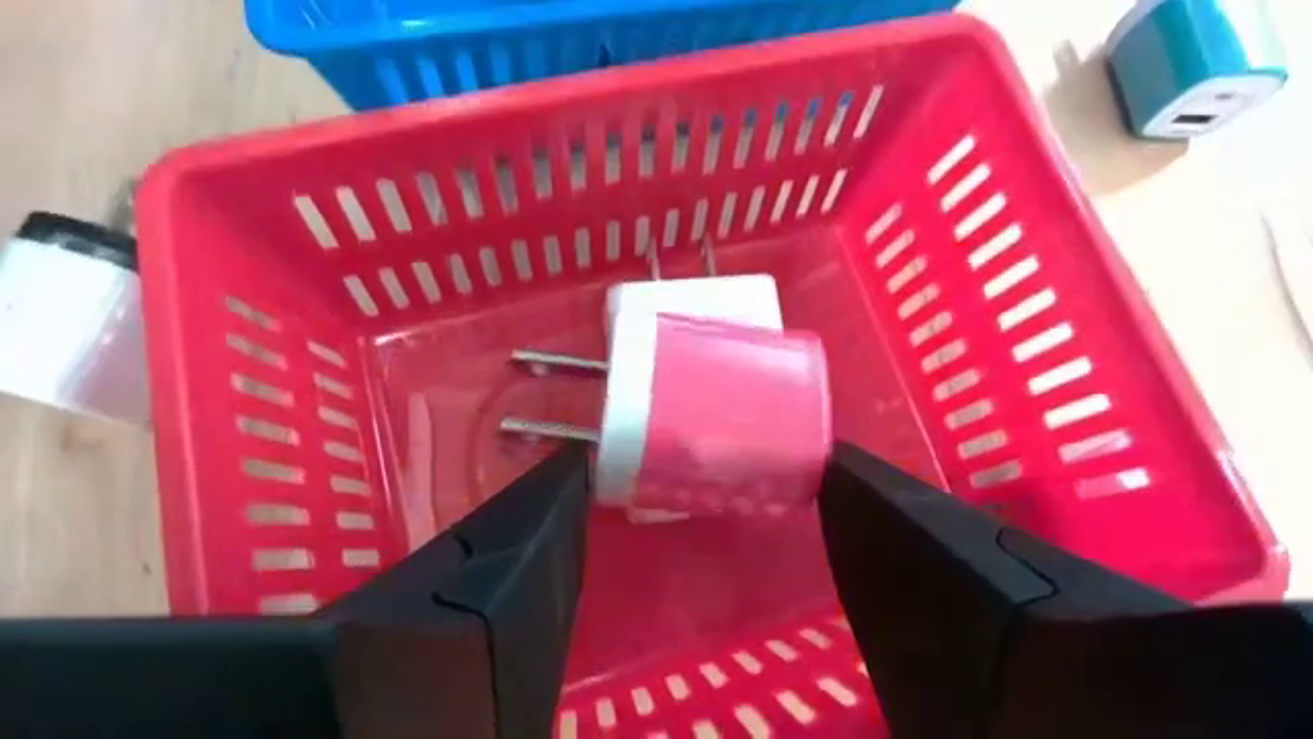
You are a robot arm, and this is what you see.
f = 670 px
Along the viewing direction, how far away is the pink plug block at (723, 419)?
Its depth is about 10.5 centimetres.
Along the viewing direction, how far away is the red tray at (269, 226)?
Its depth is about 11.7 centimetres.
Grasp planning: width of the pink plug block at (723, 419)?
Around 3.6 centimetres, I'd say.
